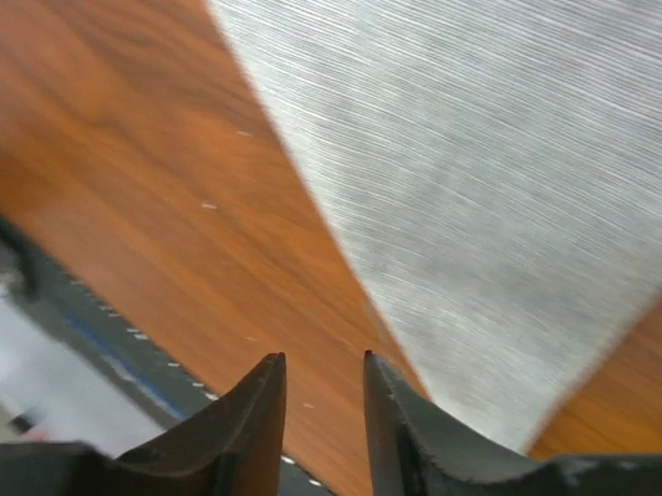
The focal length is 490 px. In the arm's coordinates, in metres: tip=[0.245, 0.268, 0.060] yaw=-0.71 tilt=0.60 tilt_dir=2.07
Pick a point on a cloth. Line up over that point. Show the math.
Cloth: pixel (504, 156)
Where the gripper would land: (390, 287)
Error right in the picture: about 0.029 m
Error up in the picture: about 0.055 m
Picture right, in the arm's axes = (cos(yaw), sin(yaw)) = (cos(-0.71), sin(-0.71)) = (0.758, -0.652)
Picture up, in the arm's axes = (-sin(yaw), cos(yaw)) = (0.652, 0.758)
Move = error right * picture right + error up * picture up = 0.029 * (0.758, -0.652) + 0.055 * (0.652, 0.758) = (0.058, 0.023) m
New position = tip + move = (0.245, 0.268) + (0.058, 0.023) = (0.303, 0.291) m
Length of the move = sqrt(0.058^2 + 0.023^2) = 0.062 m
Already lined up (within 0.02 m)? 0.062 >= 0.02, so no
